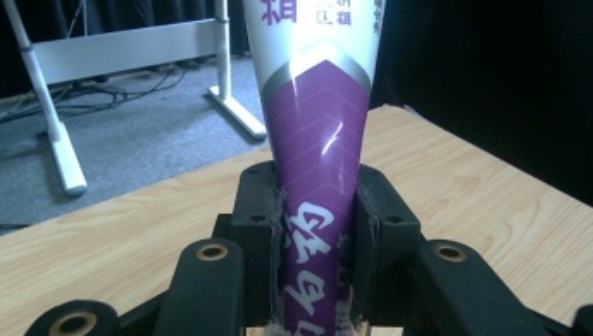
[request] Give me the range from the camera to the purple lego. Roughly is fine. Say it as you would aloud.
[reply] no purple lego in view
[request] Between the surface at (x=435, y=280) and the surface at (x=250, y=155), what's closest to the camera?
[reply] the surface at (x=435, y=280)
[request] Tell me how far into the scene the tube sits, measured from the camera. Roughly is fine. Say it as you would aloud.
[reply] eight centimetres
